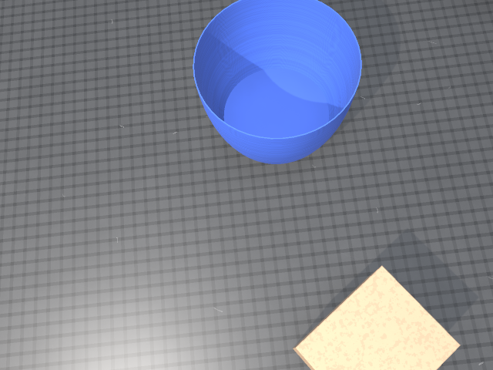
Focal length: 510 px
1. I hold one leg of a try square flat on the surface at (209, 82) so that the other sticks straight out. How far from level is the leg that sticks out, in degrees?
10
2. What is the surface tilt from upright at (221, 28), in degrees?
3
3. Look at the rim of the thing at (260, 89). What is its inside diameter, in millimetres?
181
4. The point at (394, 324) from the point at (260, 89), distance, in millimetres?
350
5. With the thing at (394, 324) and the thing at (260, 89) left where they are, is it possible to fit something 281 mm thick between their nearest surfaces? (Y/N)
N.
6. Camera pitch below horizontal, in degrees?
71
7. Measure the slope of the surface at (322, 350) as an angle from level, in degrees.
0
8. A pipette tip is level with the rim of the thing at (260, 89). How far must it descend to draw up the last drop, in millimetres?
128
